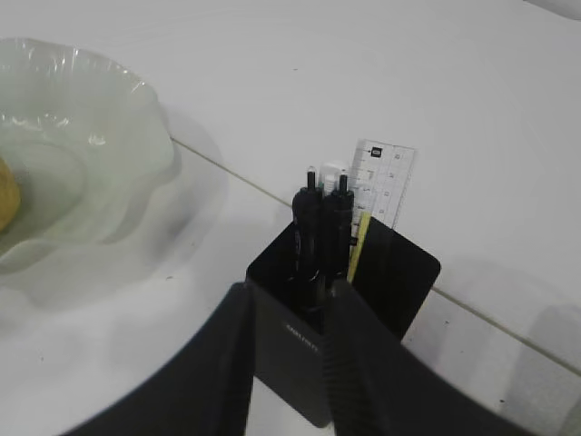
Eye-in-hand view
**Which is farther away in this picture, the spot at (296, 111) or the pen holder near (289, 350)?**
The spot at (296, 111)

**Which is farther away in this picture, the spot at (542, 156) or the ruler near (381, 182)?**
The spot at (542, 156)

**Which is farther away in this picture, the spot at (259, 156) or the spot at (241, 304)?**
The spot at (259, 156)

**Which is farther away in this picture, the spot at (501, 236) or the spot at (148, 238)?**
The spot at (501, 236)

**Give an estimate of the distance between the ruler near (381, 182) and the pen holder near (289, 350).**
Around 9.7 centimeters

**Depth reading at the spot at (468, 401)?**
Around 6.8 centimeters

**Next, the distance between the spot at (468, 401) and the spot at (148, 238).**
Around 29.3 centimeters

